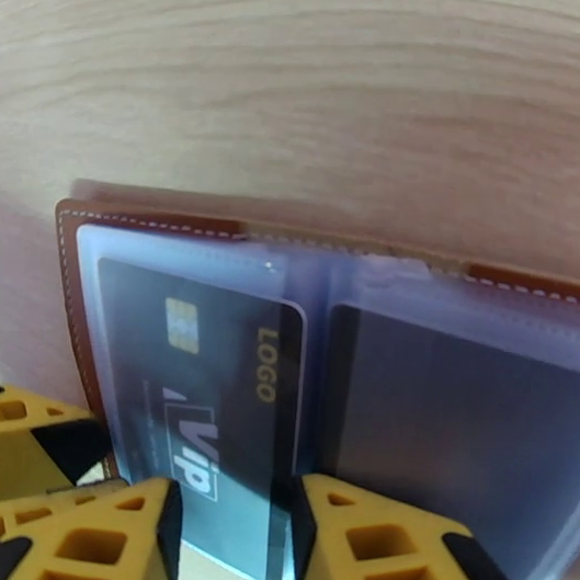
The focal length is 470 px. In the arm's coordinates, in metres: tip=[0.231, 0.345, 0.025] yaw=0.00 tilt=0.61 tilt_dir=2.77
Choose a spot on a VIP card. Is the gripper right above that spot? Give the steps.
VIP card: at (215, 394)
Spot straight below the gripper: (257, 477)
Offset right in the picture ≈ -0.010 m
Offset up in the picture ≈ 0.019 m
Picture right, in the arm's axes = (cos(yaw), sin(yaw)) = (cos(0.00), sin(0.00)) = (1.000, 0.000)
Picture up, in the arm's axes = (-sin(yaw), cos(yaw)) = (0.000, 1.000)
Move = offset right × picture right + offset up × picture up = -0.010 × (1.000, 0.000) + 0.019 × (0.000, 1.000) = (-0.010, 0.019) m
Goal = tip + move = (0.231, 0.345) + (-0.010, 0.019) = (0.221, 0.364) m
Length of the move = √((-0.010)² + 0.019²) = 0.021 m
Lined up (within 0.02 m)? 0.021 ≥ 0.02, so no
